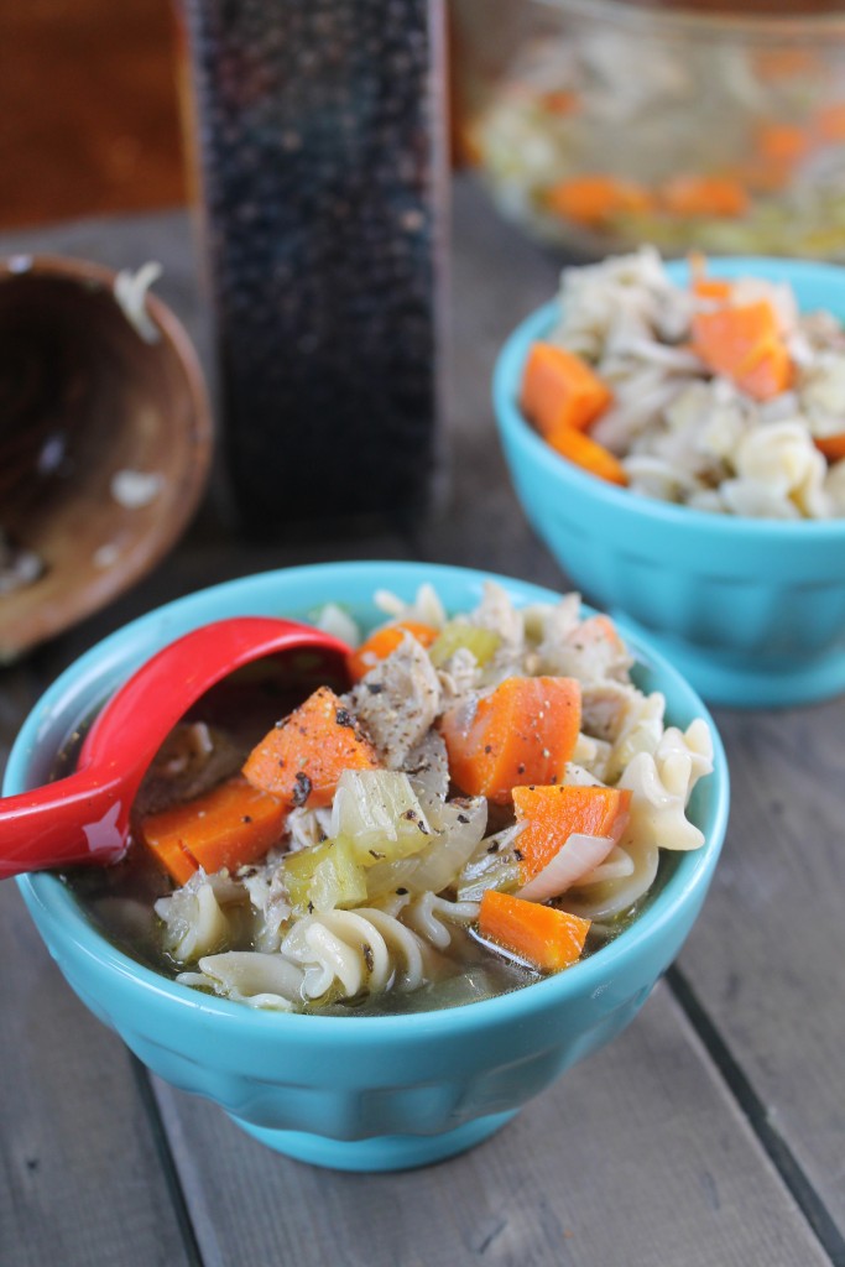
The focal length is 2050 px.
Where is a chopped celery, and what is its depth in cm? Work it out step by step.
Location: (379, 816)
Edges: (339, 778), (416, 853)
Span in pixels = sqrt((416 - 339)^2 + (853 - 778)^2) = 107 px
Physical span: about 1.9 cm
Depth = focal length * physical span / span in pixels = 2050 * 1.9 / 107 = 36.4 cm
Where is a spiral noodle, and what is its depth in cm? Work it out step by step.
Location: (355, 953)
Edges: (281, 949), (423, 958)
Span in pixels = sqrt((423 - 281)^2 + (958 - 949)^2) = 142 px
Physical span: about 2.4 cm
Depth = focal length * physical span / span in pixels = 2050 * 2.4 / 142 = 34.6 cm
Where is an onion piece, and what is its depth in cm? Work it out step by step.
Location: (568, 865)
Edges: (525, 897), (613, 837)
Span in pixels = sqrt((613 - 525)^2 + (897 - 837)^2) = 107 px
Physical span: about 1.9 cm
Depth = focal length * physical span / span in pixels = 2050 * 1.9 / 107 = 36.4 cm
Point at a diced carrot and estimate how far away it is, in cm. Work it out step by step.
Location: (214, 830)
Edges: (149, 848), (283, 809)
Span in pixels = sqrt((283 - 149)^2 + (848 - 809)^2) = 140 px
Physical span: about 2.6 cm
Depth = focal length * physical span / span in pixels = 2050 * 2.6 / 140 = 38.1 cm
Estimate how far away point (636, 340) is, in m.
0.50
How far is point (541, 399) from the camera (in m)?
0.50
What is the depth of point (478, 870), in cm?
36.4
